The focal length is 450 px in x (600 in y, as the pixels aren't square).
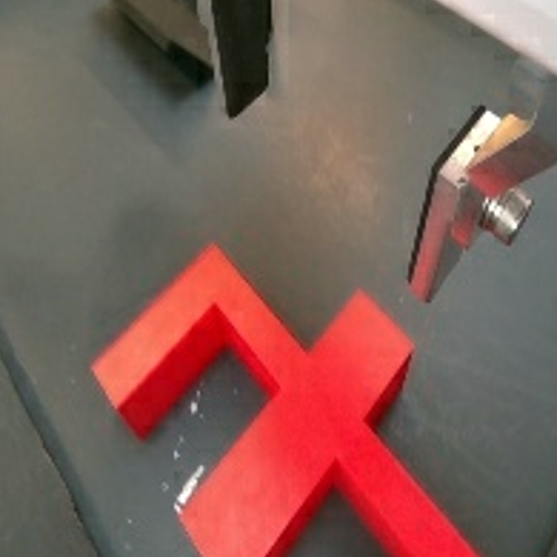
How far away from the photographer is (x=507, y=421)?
19.6cm

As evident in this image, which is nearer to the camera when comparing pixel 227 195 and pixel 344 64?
pixel 227 195

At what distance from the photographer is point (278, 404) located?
180 millimetres

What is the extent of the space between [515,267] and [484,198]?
0.14 m

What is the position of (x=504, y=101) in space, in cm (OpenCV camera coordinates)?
(14.7, -8.7, 28.0)

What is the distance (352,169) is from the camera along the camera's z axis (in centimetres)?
26.7

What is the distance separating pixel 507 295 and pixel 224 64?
0.16 metres

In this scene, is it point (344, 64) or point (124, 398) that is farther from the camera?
point (344, 64)

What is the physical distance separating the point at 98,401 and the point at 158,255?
6.7 centimetres

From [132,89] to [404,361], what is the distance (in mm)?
239

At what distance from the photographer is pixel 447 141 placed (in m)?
0.27

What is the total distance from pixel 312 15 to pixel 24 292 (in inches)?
9.55

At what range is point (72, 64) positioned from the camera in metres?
0.34

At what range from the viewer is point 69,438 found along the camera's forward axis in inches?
8.42

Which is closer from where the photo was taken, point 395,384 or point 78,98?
point 395,384

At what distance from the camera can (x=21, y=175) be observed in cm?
29.0

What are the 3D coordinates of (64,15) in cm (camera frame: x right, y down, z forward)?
(-17.2, -15.9, 36.2)

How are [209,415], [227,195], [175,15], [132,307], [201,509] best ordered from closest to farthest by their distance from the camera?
1. [201,509]
2. [209,415]
3. [132,307]
4. [227,195]
5. [175,15]

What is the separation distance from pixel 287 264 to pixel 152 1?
0.703 ft

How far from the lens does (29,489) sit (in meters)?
0.19

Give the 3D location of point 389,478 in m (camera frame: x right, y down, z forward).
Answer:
(0.041, 0.055, 0.163)

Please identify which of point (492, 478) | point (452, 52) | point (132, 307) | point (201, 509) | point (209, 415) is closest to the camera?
point (201, 509)

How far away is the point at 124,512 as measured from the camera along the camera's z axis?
197 millimetres
